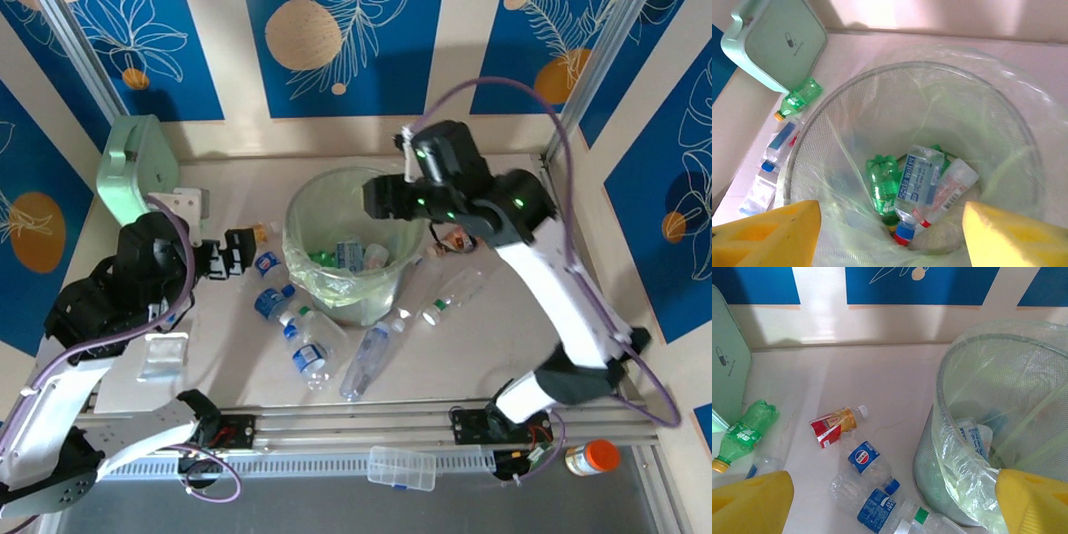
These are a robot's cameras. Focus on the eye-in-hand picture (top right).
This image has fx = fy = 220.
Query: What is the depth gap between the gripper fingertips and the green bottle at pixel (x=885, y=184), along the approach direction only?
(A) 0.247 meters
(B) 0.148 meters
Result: (A)
